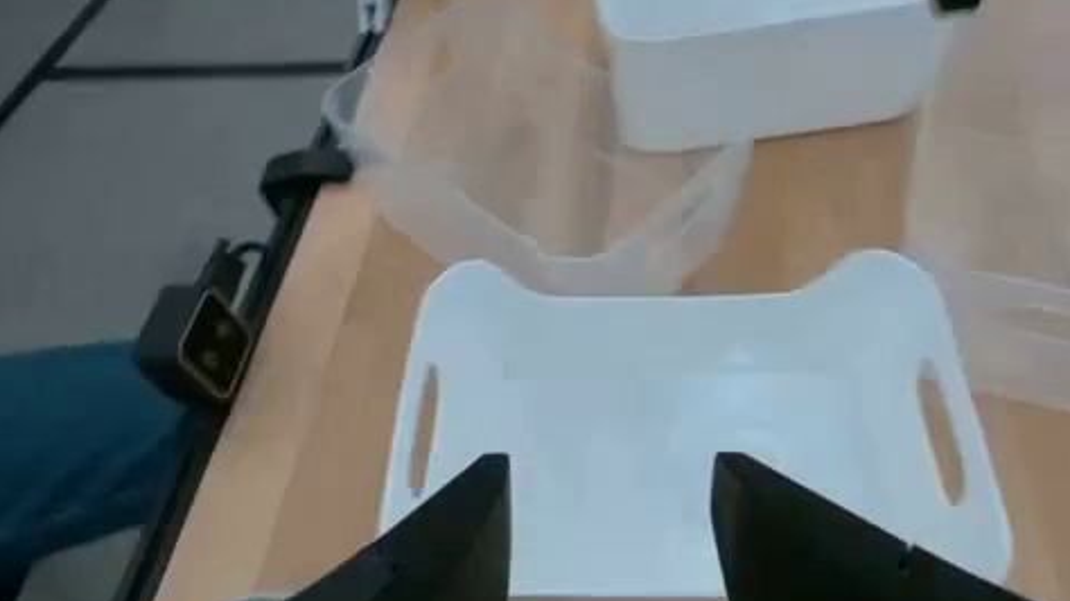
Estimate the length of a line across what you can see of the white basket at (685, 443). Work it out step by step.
Physical size ≈ 19.8 cm
Edges: (391, 458), (982, 439)
Size in the image = √((982 − 391)² + (458 − 439)²) = 591 px
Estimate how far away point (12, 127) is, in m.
2.068
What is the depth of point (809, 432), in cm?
32.5
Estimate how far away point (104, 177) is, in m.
1.877
